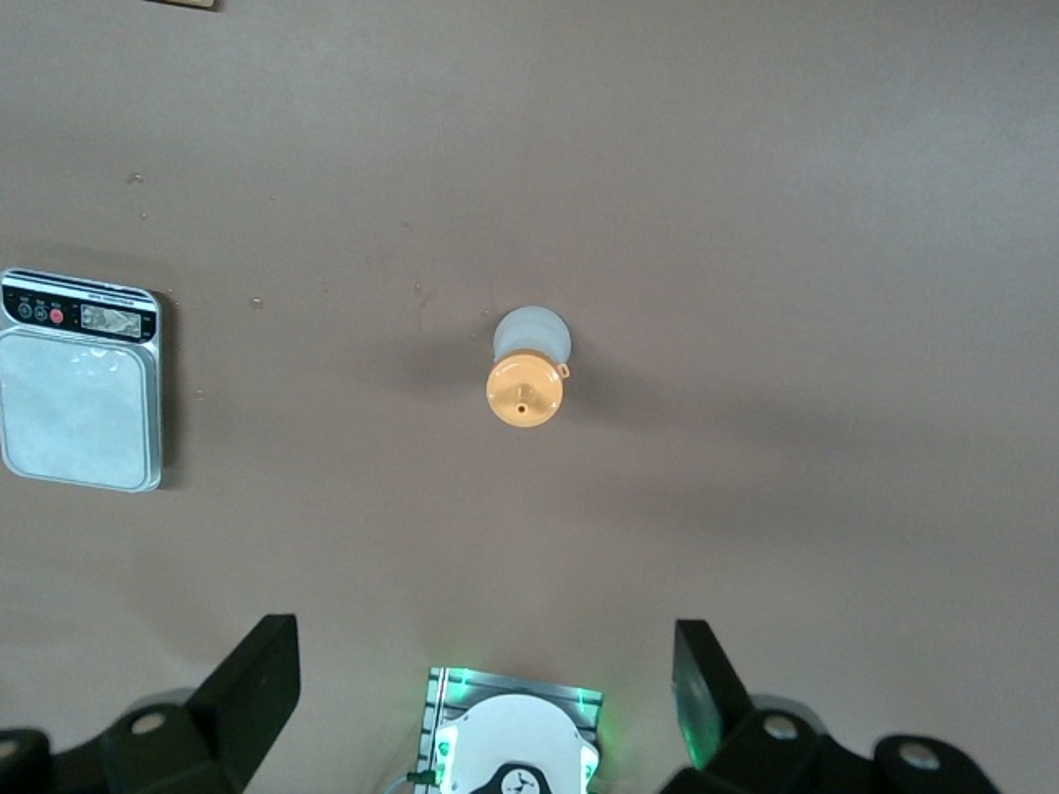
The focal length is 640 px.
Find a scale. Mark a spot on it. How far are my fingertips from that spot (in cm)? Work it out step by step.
Where the fingertips would meet: at (491, 632), depth: about 16.4 cm
Scale: at (78, 339), depth: about 58.0 cm
Forward = object depth - fingertip depth = 58.0 - 16.4 = 41.6 cm
Right of the fingertips: about -40.6 cm
Down from the fingertips: about -11.5 cm
Total distance = sqrt(forward^2 + right^2 + down^2) = sqrt(41.6^2 + (-40.6)^2 + (-11.5)^2) = 59.3 cm
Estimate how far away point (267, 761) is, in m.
0.761
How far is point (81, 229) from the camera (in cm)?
57.9
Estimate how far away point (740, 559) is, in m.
0.656
